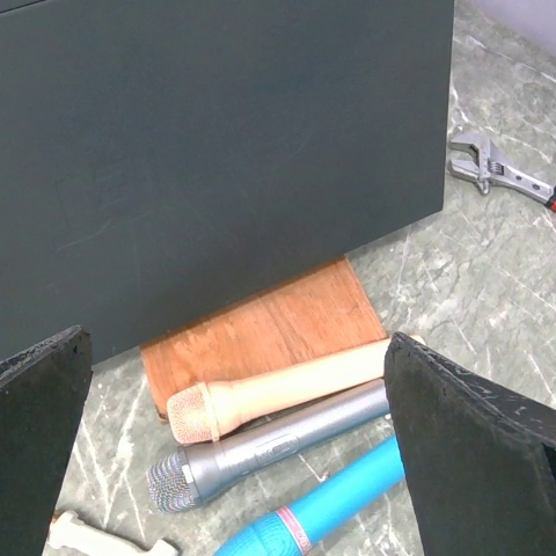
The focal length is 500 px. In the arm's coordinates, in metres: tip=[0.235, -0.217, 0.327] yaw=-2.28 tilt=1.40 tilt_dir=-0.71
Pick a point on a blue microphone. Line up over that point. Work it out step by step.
Blue microphone: at (285, 533)
Spot straight below the gripper: (245, 485)
Offset right in the picture ≈ 0.031 m
Offset up in the picture ≈ -0.038 m
Picture right, in the arm's axes = (cos(yaw), sin(yaw)) = (cos(-2.28), sin(-2.28)) = (-0.651, -0.759)
Picture up, in the arm's axes = (-sin(yaw), cos(yaw)) = (0.759, -0.651)
Move = offset right · picture right + offset up · picture up = 0.031 · (-0.651, -0.759) + (-0.038) · (0.759, -0.651) = (-0.049, 0.001) m
Goal = tip + move = (0.235, -0.217) + (-0.049, 0.001) = (0.186, -0.216) m
Length of the move = √((-0.049)² + 0.001²) = 0.049 m
Lined up already (within 0.02 m)? 0.049 ≥ 0.02, so no
